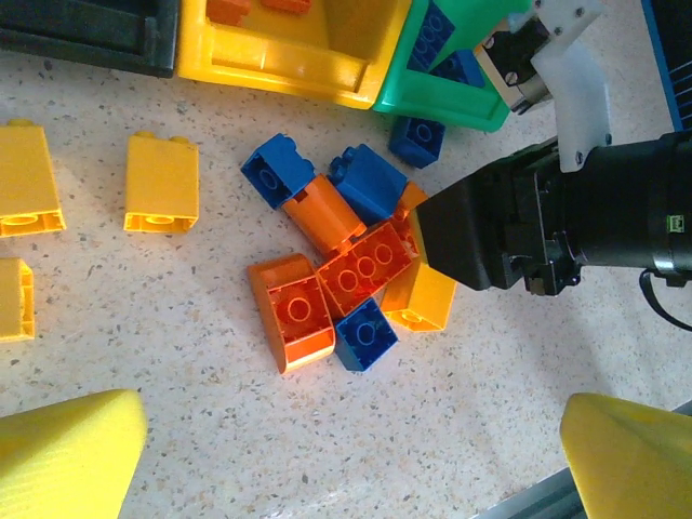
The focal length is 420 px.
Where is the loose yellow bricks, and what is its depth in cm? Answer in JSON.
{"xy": [162, 184], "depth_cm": 19.6}
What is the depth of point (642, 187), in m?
0.17
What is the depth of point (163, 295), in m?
0.22
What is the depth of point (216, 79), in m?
0.22
